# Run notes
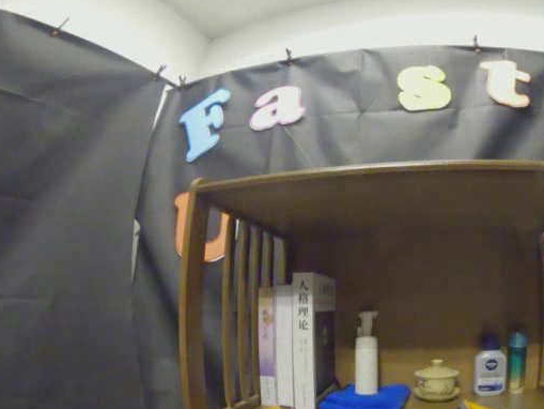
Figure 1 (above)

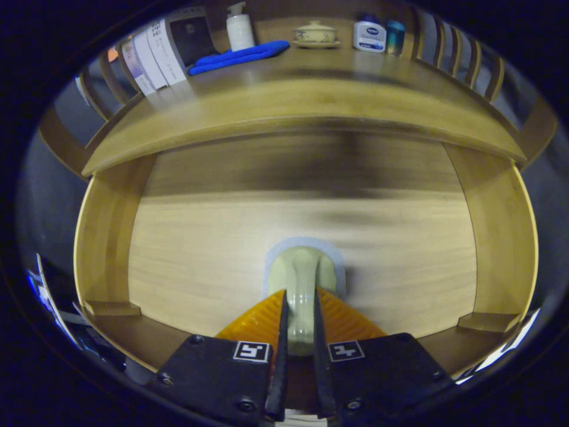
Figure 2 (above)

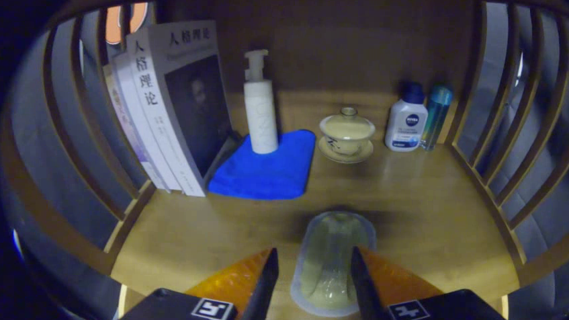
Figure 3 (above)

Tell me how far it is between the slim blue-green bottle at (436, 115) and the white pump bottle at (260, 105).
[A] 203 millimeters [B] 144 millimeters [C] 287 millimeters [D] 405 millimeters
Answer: C
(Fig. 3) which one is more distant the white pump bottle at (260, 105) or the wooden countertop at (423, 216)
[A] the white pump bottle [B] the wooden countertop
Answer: A
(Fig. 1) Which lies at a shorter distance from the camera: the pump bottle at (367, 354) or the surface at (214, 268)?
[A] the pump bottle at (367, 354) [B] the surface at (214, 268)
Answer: A
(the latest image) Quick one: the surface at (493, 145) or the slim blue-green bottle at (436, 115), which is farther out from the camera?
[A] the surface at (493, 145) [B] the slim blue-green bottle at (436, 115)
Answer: B
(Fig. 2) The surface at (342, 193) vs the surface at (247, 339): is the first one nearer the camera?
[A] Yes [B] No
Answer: B
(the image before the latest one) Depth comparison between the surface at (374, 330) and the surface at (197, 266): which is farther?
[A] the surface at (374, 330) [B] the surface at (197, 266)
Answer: B
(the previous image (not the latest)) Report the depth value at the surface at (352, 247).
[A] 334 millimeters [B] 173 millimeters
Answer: B
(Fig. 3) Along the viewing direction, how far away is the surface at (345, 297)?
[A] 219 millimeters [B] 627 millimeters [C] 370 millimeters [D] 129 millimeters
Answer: D
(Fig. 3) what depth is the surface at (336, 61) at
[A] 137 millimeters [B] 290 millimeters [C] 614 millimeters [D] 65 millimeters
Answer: B
